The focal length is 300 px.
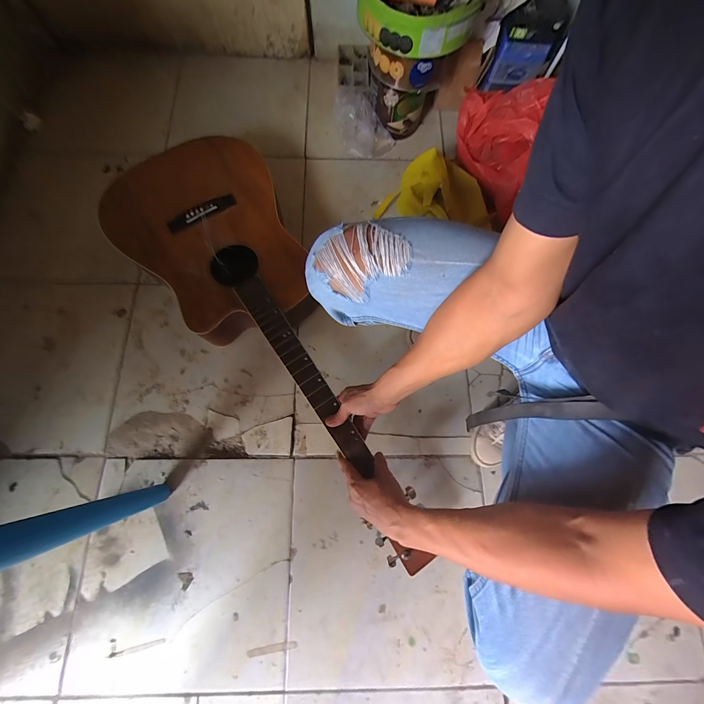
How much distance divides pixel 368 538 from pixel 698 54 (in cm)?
71.1

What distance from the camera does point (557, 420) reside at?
39.7cm

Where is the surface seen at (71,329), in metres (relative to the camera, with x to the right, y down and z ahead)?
(-0.662, -0.052, 0.708)

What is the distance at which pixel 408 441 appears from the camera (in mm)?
660

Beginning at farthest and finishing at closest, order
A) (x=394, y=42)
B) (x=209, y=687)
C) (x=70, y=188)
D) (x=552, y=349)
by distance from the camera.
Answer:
(x=70, y=188), (x=394, y=42), (x=209, y=687), (x=552, y=349)

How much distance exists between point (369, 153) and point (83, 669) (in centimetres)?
129.0

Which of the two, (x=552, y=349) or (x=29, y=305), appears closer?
(x=552, y=349)

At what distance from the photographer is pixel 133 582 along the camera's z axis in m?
0.579

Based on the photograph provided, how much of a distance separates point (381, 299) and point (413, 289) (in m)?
0.044

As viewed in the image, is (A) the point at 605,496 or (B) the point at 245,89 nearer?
(A) the point at 605,496

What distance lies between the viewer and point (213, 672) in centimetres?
54.7

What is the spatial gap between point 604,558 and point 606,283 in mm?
218

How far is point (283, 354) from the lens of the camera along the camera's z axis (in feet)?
1.921

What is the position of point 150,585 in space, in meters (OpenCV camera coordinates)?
(-0.387, 0.449, 0.578)

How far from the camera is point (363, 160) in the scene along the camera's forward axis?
2.784 feet

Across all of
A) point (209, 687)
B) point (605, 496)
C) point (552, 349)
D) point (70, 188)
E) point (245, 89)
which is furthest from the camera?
point (245, 89)

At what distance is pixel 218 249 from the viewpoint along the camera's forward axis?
2.076ft

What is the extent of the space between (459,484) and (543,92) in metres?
0.853

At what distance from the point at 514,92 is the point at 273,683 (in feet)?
4.167

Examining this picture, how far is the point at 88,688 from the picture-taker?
53.6 centimetres

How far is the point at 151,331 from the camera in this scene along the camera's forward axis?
710 millimetres

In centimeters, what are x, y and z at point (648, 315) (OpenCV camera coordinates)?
(20.0, -2.4, 20.3)

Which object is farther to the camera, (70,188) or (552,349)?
(70,188)
